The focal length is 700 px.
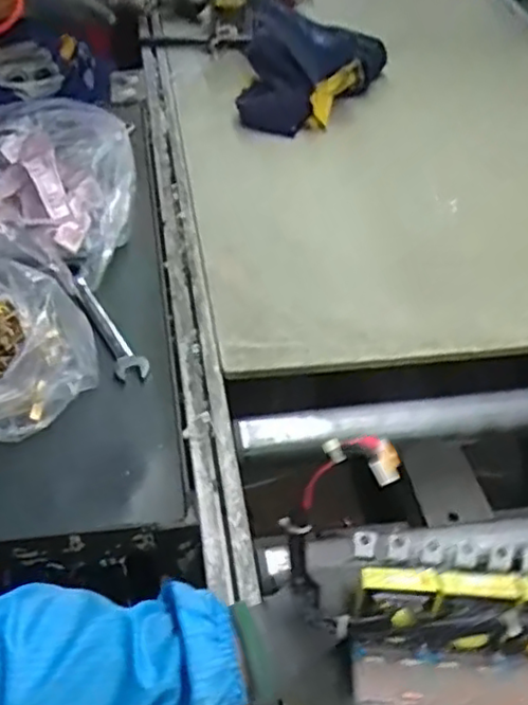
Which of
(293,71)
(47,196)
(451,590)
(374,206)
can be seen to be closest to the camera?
(451,590)

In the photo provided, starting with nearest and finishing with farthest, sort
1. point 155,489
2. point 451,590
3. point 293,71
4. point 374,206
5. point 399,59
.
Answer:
point 451,590 < point 155,489 < point 374,206 < point 293,71 < point 399,59

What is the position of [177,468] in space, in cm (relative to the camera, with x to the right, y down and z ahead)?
(-7.5, 10.1, 59.4)

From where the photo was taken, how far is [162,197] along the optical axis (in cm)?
95.7

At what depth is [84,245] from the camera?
79.2 centimetres

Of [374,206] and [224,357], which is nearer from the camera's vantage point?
[224,357]

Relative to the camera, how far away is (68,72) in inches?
60.41

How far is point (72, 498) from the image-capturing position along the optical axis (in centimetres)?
56.6

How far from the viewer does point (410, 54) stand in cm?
121.9

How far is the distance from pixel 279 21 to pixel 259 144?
0.553 feet

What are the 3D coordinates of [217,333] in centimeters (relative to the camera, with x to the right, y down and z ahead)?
(-5.0, -1.5, 74.3)

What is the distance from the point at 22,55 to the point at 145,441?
1096 millimetres

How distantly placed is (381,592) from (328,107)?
83.4cm

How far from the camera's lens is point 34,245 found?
77.1 centimetres

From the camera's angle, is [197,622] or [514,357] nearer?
[197,622]

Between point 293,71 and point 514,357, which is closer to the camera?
point 514,357

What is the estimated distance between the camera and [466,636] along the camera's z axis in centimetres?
39.9

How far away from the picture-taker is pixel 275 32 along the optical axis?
42.51 inches

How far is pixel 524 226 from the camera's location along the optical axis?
0.89 metres

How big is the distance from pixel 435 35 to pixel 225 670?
1.16 metres

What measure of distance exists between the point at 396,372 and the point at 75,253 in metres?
0.37

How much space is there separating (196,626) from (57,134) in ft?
2.06

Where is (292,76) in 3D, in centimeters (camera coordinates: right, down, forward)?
(3.5, -37.3, 107.5)
